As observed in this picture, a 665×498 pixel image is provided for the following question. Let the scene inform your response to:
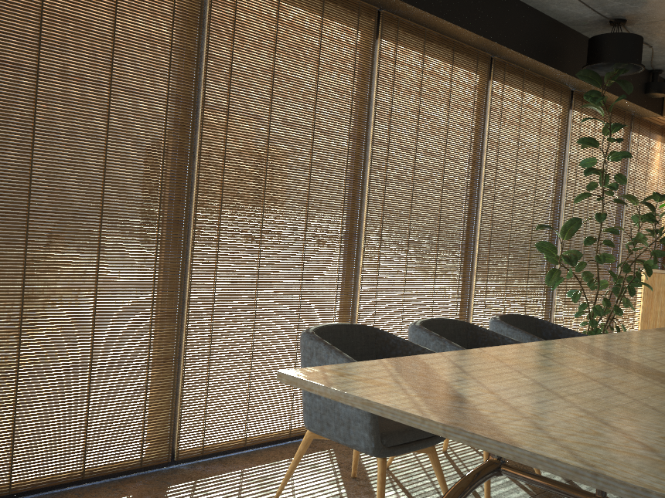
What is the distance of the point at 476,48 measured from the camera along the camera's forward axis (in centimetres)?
575

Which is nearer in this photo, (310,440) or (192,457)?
(310,440)

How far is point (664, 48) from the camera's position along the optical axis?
6813mm

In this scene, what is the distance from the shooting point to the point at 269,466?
13.6ft

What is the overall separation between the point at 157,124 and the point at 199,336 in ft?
4.12

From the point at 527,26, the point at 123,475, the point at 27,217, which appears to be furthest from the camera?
the point at 527,26

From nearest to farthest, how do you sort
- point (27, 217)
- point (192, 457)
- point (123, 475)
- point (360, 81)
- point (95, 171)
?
1. point (27, 217)
2. point (95, 171)
3. point (123, 475)
4. point (192, 457)
5. point (360, 81)

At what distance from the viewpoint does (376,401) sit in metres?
2.18

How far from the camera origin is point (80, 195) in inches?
137

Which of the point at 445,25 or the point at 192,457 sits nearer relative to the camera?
the point at 192,457

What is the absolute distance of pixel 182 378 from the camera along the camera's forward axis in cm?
399

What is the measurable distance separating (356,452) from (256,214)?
156 cm

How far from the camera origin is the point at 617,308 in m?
6.89

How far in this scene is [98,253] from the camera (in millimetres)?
3572

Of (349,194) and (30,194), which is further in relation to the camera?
(349,194)

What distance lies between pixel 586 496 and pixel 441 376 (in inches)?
25.3

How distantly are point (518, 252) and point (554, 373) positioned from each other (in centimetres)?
370

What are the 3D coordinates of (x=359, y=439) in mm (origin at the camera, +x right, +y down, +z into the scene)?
(125, 902, 3248)

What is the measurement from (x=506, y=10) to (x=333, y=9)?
1759 mm

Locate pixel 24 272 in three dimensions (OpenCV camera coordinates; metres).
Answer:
(-1.50, 0.11, 3.31)

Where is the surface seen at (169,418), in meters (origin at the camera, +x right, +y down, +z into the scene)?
(-0.95, 0.98, 3.97)

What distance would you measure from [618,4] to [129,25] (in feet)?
13.4

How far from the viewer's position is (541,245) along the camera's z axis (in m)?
6.61
